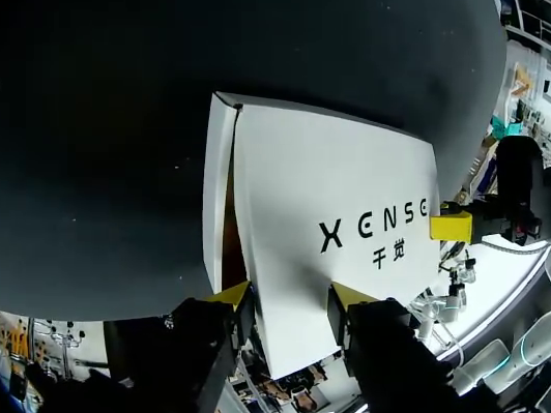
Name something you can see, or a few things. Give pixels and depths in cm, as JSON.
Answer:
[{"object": "white lid", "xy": [322, 222], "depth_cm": 11.5}]

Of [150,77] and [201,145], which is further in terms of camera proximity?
[201,145]

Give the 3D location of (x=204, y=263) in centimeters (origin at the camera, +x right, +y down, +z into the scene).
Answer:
(-6.5, 5.1, 18.6)

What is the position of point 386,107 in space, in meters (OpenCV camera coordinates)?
(0.103, -0.094, 0.171)

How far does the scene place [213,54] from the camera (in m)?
0.095

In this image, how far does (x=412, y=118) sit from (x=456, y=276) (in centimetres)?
143.2

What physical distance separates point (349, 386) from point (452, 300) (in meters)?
4.787

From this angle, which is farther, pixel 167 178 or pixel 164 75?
pixel 167 178

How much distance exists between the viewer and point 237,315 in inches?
3.34

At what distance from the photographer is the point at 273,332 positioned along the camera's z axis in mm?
106

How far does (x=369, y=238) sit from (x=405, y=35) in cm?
18.6

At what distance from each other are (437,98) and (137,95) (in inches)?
12.22

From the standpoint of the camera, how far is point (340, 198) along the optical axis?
0.120 metres

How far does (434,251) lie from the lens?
0.671ft

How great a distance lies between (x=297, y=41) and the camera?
0.107m

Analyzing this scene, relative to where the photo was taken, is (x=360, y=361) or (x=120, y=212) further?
(x=120, y=212)

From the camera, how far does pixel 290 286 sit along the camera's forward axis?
10.9 cm

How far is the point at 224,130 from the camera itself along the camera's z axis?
0.092 meters
